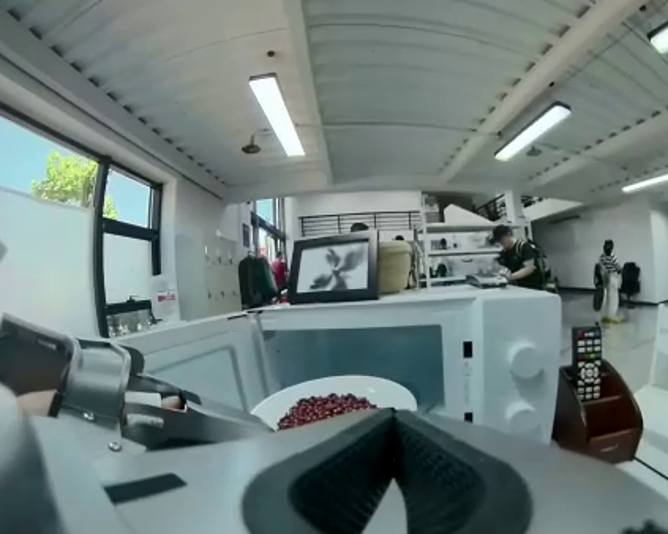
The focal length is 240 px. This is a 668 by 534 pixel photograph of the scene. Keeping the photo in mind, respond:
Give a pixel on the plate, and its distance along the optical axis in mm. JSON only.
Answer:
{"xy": [381, 394], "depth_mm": 225}

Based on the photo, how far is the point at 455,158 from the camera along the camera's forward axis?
123.27 inches

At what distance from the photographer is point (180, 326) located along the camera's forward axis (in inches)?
10.73

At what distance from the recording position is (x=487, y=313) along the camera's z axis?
8.30 inches

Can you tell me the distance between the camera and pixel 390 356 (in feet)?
1.702

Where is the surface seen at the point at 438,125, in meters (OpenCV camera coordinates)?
(1.146, -1.739, 2.473)

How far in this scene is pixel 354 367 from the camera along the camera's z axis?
21.89 inches

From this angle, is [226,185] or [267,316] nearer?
[267,316]

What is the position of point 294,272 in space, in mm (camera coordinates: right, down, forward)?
(-65, 9, 400)

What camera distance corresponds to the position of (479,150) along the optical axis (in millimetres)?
2695

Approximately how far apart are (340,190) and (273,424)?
4012 mm

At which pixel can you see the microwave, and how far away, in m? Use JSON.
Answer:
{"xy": [411, 337], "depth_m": 0.502}

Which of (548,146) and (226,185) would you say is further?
(226,185)

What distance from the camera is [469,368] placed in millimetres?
241

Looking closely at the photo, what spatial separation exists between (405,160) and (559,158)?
2485 mm

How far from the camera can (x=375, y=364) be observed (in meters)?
0.533

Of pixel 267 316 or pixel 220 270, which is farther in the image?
pixel 220 270

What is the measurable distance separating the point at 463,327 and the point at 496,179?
4454 mm

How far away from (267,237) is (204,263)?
2.305m
